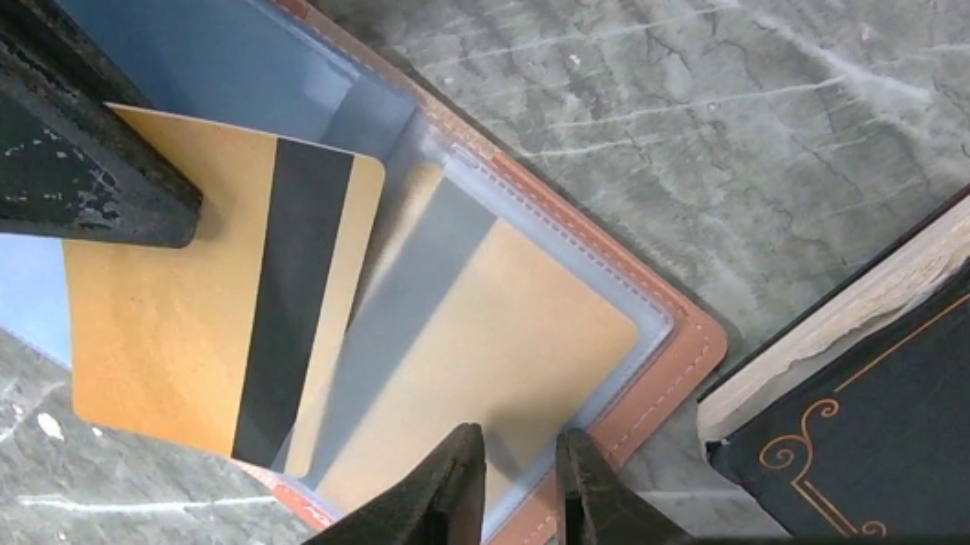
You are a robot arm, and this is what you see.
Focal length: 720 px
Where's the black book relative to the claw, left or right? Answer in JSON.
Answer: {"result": "right"}
